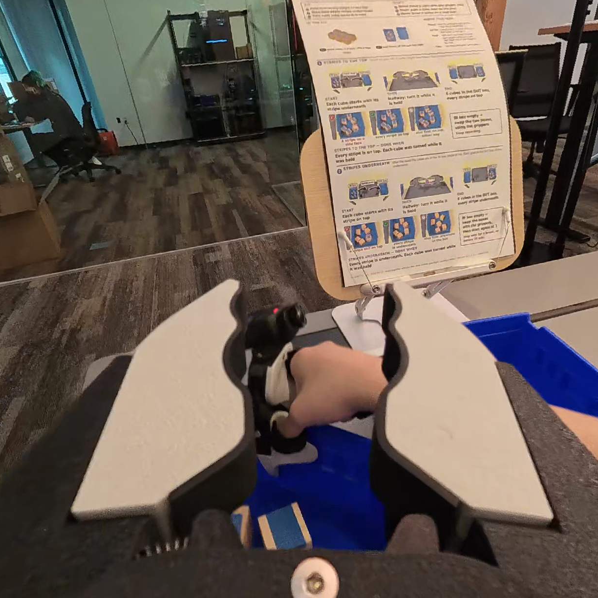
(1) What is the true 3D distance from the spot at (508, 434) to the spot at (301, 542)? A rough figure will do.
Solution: That's roughly 0.3 m.
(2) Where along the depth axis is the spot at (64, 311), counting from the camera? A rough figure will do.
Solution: Somewhere near 2.4 m.
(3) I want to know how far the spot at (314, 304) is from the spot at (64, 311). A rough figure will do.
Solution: Around 1.5 m, point to point.
